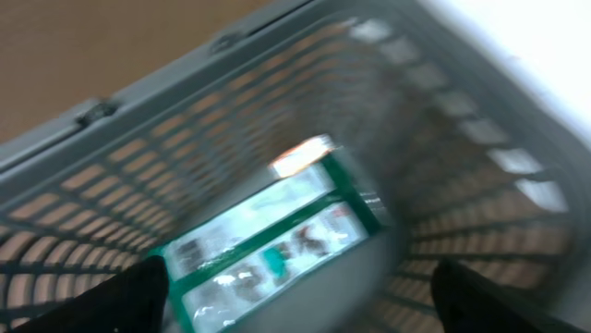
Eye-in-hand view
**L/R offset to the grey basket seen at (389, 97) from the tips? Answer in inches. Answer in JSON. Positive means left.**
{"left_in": -3.8}

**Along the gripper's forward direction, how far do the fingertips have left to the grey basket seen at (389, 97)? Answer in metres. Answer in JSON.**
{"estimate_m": 0.246}

